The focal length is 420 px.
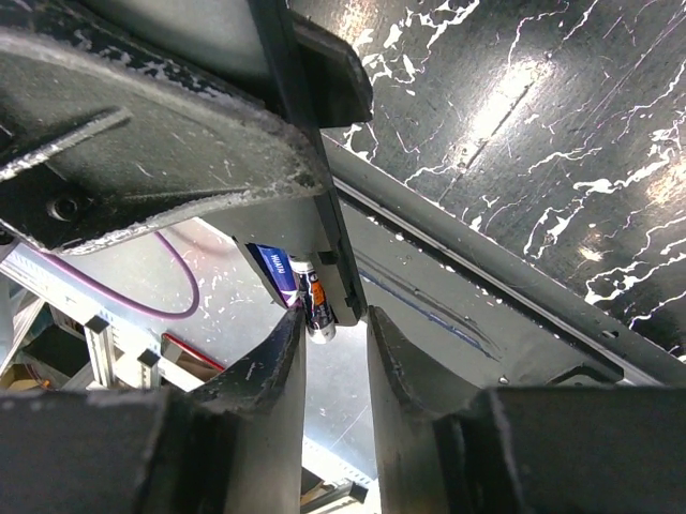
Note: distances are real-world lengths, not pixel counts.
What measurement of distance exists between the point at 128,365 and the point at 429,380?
85.9 cm

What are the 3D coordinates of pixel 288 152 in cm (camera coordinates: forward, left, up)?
(6.6, 0.9, 1.7)

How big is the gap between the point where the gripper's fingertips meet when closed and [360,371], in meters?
0.37

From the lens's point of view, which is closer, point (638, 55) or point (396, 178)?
point (638, 55)

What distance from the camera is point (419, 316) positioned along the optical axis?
0.40m

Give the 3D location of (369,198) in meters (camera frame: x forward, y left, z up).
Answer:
(0.347, -0.018, 0.052)

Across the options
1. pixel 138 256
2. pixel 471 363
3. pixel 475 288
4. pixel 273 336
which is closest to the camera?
pixel 273 336

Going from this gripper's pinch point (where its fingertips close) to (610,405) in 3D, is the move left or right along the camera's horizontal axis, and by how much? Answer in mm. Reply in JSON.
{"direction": "right", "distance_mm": 23}

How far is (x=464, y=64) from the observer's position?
25.3cm

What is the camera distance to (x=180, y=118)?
0.07 metres

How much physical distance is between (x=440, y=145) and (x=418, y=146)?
1.5 cm

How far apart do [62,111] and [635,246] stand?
320mm

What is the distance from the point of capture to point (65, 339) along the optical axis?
8.544ft

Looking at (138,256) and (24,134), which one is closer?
(24,134)

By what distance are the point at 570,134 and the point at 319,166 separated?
239 mm

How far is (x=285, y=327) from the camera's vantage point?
0.12 metres

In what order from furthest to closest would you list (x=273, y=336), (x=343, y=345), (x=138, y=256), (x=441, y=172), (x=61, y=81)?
(x=138, y=256), (x=343, y=345), (x=441, y=172), (x=273, y=336), (x=61, y=81)

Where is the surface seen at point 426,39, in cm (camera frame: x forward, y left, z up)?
(25.2, -4.8, 13.5)

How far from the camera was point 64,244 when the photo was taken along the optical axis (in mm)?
103

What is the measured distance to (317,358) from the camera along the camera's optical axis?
1.710 ft

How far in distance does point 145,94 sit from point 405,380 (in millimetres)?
68

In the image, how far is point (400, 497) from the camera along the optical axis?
8.8cm

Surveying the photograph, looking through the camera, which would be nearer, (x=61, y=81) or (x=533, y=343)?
(x=61, y=81)

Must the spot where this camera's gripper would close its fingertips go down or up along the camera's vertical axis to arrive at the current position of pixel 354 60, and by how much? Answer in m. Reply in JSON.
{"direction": "up", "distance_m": 0.055}

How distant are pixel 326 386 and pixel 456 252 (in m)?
0.29

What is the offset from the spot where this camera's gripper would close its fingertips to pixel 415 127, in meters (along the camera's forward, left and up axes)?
(0.141, -0.049, 0.112)

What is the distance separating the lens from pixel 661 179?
0.25 metres
